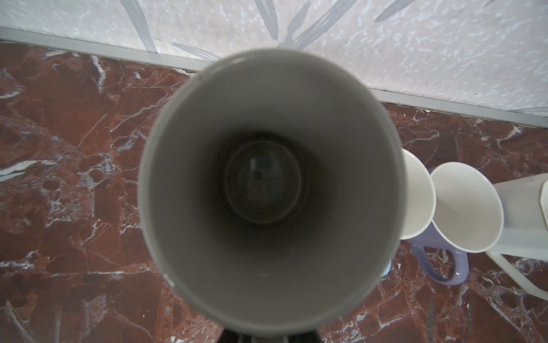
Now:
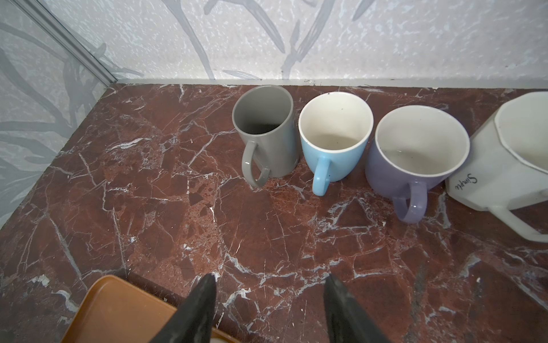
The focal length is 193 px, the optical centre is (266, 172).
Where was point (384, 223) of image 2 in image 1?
[399, 265]
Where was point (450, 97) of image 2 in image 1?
[439, 124]
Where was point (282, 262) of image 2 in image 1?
hidden
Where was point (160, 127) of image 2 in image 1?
[70, 140]
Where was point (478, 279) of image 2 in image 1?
[467, 305]
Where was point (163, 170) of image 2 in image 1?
[100, 222]
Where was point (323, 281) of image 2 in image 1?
[353, 340]
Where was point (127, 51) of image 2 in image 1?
out of view
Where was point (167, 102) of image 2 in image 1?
[72, 90]
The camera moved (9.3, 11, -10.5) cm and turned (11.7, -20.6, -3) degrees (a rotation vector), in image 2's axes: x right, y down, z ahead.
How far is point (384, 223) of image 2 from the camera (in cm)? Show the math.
Same point in image 1: (399, 265)
Lens distortion: small, but non-square pixels can throw off triangulation
Depth: about 26.0 cm
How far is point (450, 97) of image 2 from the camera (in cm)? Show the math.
Same point in image 1: (439, 124)
Lens distortion: small
With the camera's turn undone = (439, 124) rotated by (-11.7, 20.6, 3) degrees = (626, 165)
Shift in x = 626 - 450 = 176 px
Pixels from centre = 626 - 266 = 360 px
Depth = (focal length * move right - pixels from centre * move ahead) / shift = (193 * 9.3 - 360 * (-10.5)) / 176 = (1794.9 - (-3780)) / 176 = 5574.9 / 176 = 31.7 cm
